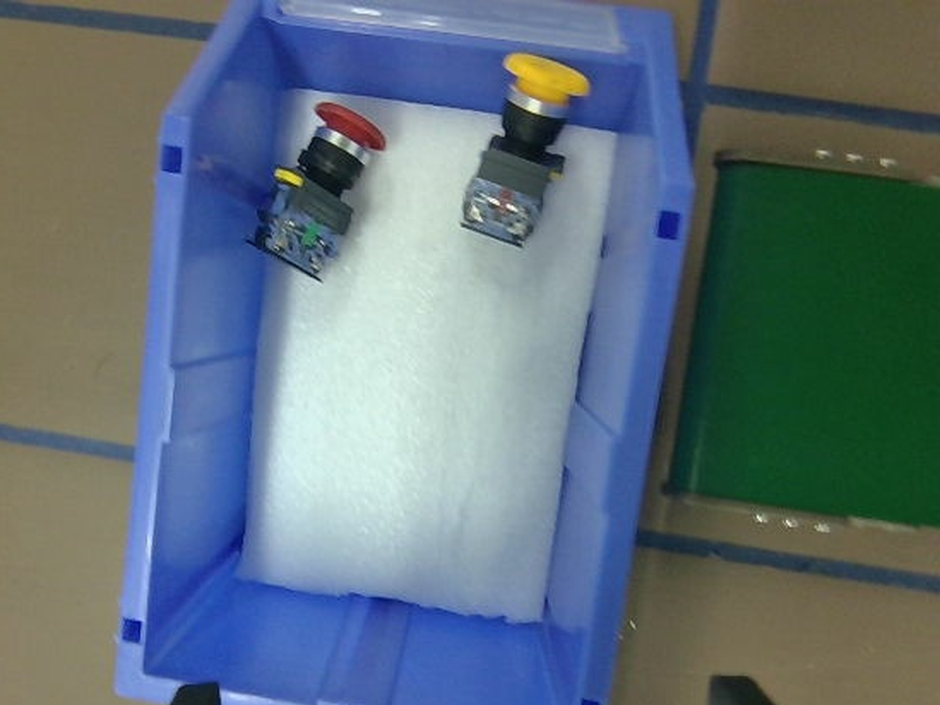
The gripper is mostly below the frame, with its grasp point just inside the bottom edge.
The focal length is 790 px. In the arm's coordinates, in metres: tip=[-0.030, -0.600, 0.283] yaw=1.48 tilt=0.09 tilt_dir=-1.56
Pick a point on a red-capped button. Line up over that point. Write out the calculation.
Red-capped button: pixel (345, 120)
Spot straight below the gripper: (463, 465)
Error right in the image: about -0.055 m
Error up in the image: about 0.171 m
Image right, in the arm's axes = (cos(yaw), sin(yaw)) = (cos(1.48), sin(1.48)) = (0.091, 0.996)
Image up, in the arm's axes = (-sin(yaw), cos(yaw)) = (-0.996, 0.091)
Move = error right * image right + error up * image up = -0.055 * (0.091, 0.996) + 0.171 * (-0.996, 0.091) = (-0.175, -0.039) m
New position = tip + move = (-0.030, -0.600) + (-0.175, -0.039) = (-0.205, -0.639) m
Distance to move = sqrt((-0.175)^2 + (-0.039)^2) = 0.179 m
Lined up before the move (within 0.02 m)? 0.179 >= 0.02, so no
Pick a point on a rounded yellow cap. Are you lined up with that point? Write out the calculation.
Rounded yellow cap: pixel (547, 81)
Spot straight below the gripper: (463, 465)
Error right in the image: about 0.038 m
Error up in the image: about 0.181 m
Image right, in the arm's axes = (cos(yaw), sin(yaw)) = (cos(1.48), sin(1.48)) = (0.091, 0.996)
Image up, in the arm's axes = (-sin(yaw), cos(yaw)) = (-0.996, 0.091)
Move = error right * image right + error up * image up = 0.038 * (0.091, 0.996) + 0.181 * (-0.996, 0.091) = (-0.177, 0.054) m
New position = tip + move = (-0.030, -0.600) + (-0.177, 0.054) = (-0.207, -0.546) m
Distance to move = sqrt((-0.177)^2 + 0.054^2) = 0.185 m
Lined up (within 0.02 m)? 0.185 >= 0.02, so no
